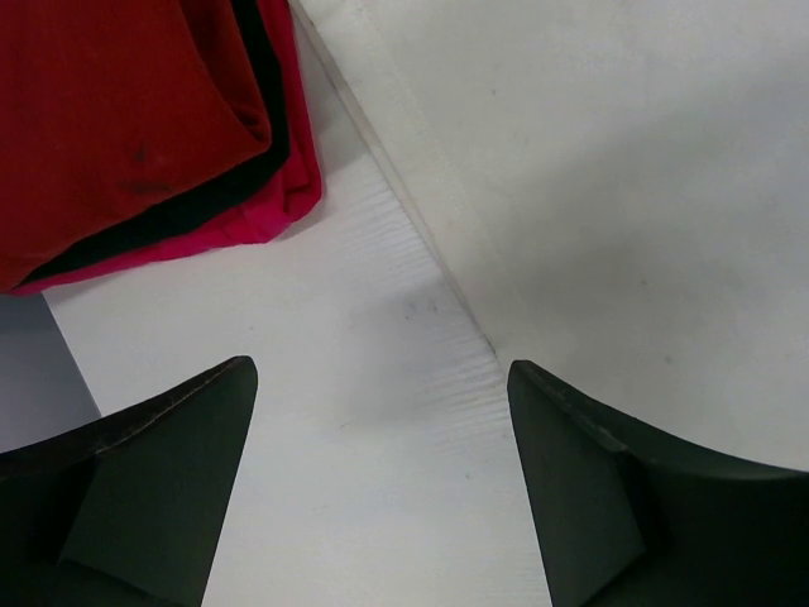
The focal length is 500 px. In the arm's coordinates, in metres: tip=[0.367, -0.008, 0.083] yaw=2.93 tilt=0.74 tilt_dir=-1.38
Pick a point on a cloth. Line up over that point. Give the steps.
Cloth: pixel (105, 139)
Where the gripper would land: (440, 320)
Gap right in the picture: about -0.083 m
Gap up in the picture: about 0.067 m
Picture right, in the arm's axes = (cos(yaw), sin(yaw)) = (cos(2.93), sin(2.93)) = (-0.978, 0.210)
Picture up, in the arm's axes = (-sin(yaw), cos(yaw)) = (-0.210, -0.978)
Move = gap right * picture right + gap up * picture up = -0.083 * (-0.978, 0.210) + 0.067 * (-0.210, -0.978) = (0.067, -0.083) m
New position = tip + move = (0.367, -0.008) + (0.067, -0.083) = (0.434, -0.091) m
Distance to move = sqrt(0.067^2 + (-0.083)^2) = 0.107 m
Lined up before the move (within 0.02 m)? 0.107 >= 0.02, so no
